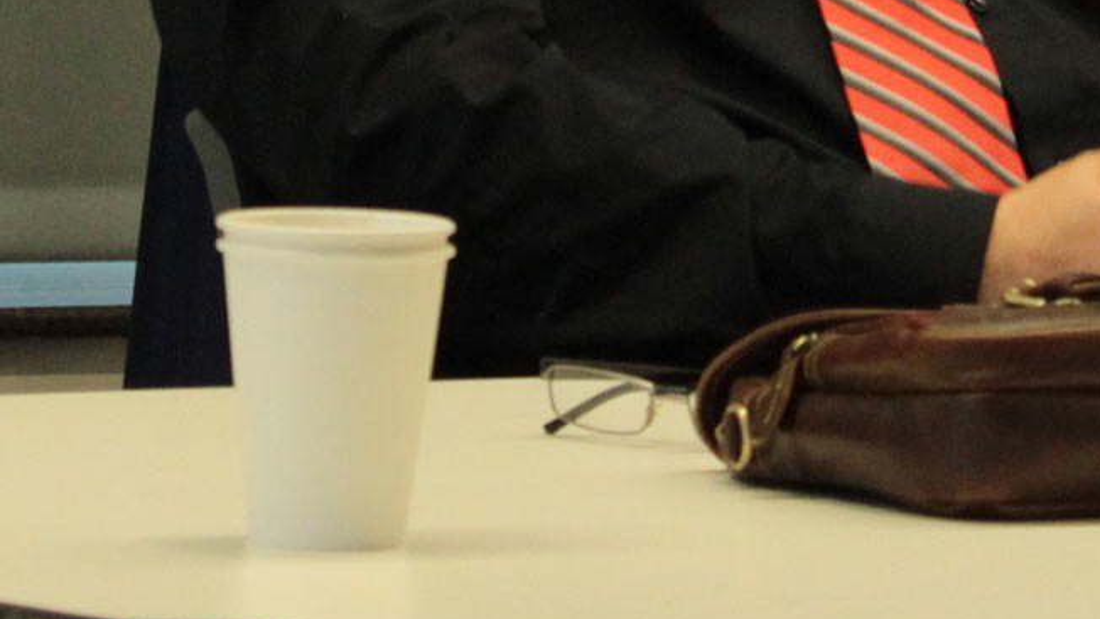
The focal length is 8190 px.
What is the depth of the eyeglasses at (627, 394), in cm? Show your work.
Endpoints: (544, 389), (692, 392)
Real span: about 5.9 cm
Span in the image = sqrt((692 - 544)^2 + (392 - 389)^2) = 148 px
Depth = focal length * real span / span in the image = 8190 * 5.9 / 148 = 326.5 cm
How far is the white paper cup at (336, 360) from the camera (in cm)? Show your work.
Endpoints: (336, 209), (336, 551)
Real span: about 12.0 cm
Span in the image = 551 - 209 = 342 px
Depth = focal length * real span / span in the image = 8190 * 12.0 / 342 = 287.4 cm
